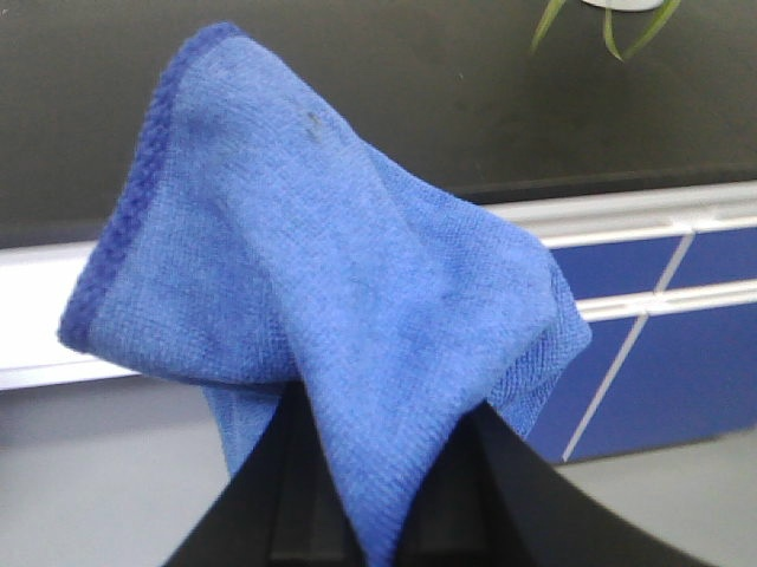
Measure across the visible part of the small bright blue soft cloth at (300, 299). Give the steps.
Actual size ≈ 7.4 cm
Edge pixels: (127, 178), (463, 413)
Size in the image = sqrt((463 - 127)^2 + (413 - 178)^2) = 410 px
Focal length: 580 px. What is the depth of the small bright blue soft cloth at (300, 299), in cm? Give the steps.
Distance from the camera = focal length * actual size / size in the image = 580 * 7.4 / 410 = 10.5 cm
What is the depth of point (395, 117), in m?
0.64
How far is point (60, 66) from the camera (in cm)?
68.8
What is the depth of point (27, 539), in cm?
108.0
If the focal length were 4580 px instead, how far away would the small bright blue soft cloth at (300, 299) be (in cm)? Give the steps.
Distance from the camera = focal length * actual size / size in the image = 4580 * 7.4 / 410 = 82.7 cm
